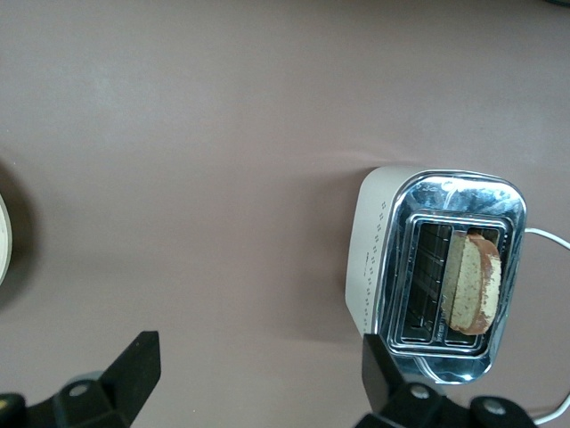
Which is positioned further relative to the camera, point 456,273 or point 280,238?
point 280,238

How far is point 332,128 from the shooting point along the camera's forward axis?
1.719 ft

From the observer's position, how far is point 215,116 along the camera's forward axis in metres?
0.51

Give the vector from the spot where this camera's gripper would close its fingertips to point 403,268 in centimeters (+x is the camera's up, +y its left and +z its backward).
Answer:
(0.2, -13.7, -21.0)

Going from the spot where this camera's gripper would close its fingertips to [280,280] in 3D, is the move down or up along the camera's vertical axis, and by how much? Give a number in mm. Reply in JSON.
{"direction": "down", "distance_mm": 46}

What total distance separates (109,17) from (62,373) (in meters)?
0.57

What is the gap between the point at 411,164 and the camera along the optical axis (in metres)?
0.54

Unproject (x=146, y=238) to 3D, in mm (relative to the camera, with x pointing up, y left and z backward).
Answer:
(-36, 222, -542)

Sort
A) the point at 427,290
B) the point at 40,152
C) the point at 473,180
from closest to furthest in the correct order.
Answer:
the point at 473,180 → the point at 427,290 → the point at 40,152

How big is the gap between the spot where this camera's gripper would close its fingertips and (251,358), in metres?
0.46

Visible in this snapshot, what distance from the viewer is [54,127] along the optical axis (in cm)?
50.8

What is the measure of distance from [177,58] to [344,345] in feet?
1.72

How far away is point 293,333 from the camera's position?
0.58 m

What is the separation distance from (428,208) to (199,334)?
1.365ft

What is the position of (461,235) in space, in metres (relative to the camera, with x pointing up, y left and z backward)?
(-0.022, -0.189, -0.372)

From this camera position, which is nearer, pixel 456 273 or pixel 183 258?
pixel 456 273

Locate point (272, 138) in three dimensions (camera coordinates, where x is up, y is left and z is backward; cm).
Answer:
(11.6, 2.2, -52.3)

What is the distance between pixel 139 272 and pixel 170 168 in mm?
174

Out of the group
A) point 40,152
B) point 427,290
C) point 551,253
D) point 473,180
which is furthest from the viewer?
point 551,253

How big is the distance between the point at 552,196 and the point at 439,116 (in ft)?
0.77

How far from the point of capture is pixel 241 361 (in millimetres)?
583

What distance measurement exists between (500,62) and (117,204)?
0.63 metres

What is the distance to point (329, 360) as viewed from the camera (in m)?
0.59

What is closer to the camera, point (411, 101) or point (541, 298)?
point (411, 101)

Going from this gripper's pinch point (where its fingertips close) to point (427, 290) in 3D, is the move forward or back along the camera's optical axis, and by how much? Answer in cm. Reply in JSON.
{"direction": "forward", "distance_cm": 23.6}

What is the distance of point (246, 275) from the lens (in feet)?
1.83

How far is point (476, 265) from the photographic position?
348 millimetres
